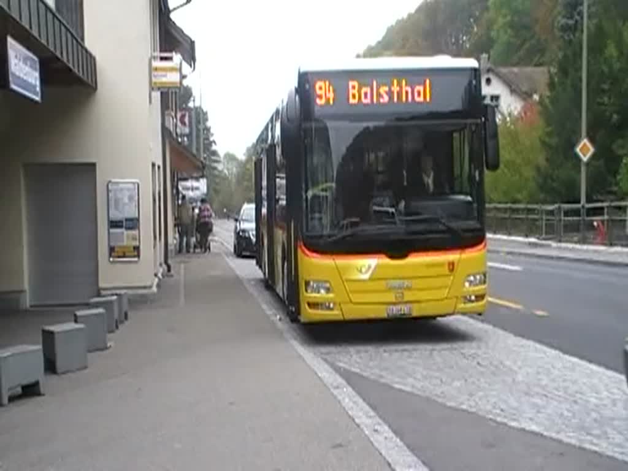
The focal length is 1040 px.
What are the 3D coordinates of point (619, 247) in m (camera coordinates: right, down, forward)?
(9.83, 0.39, 33.62)

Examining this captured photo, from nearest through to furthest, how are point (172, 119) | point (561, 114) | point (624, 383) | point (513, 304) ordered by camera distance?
point (624, 383) < point (513, 304) < point (172, 119) < point (561, 114)

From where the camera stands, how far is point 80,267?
61.6 ft

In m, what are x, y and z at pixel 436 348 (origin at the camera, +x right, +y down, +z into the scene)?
(1.46, 1.35, 12.42)

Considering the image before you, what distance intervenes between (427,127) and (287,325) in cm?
403

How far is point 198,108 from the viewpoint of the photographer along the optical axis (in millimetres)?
75188

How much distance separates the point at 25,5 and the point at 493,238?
3787 centimetres

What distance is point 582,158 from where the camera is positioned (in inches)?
1410

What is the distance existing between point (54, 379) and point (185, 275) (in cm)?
1449

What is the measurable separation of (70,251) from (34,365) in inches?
355

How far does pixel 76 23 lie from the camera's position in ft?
60.3

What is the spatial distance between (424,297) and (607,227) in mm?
23539

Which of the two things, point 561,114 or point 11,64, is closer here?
point 11,64

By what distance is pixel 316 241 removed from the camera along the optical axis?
12.4 metres

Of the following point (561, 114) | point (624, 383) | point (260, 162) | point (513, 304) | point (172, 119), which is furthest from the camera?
point (561, 114)

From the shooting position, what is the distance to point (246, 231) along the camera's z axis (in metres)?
33.8

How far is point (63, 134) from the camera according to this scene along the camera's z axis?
1834cm

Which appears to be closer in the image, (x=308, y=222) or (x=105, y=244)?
(x=308, y=222)

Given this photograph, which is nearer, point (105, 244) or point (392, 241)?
point (392, 241)

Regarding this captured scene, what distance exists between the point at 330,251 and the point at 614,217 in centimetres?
2378

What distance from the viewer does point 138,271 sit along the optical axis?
1884 centimetres

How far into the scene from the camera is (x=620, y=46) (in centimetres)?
4238

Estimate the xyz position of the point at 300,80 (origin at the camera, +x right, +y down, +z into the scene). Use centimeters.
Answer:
(-17, -187, 1253)
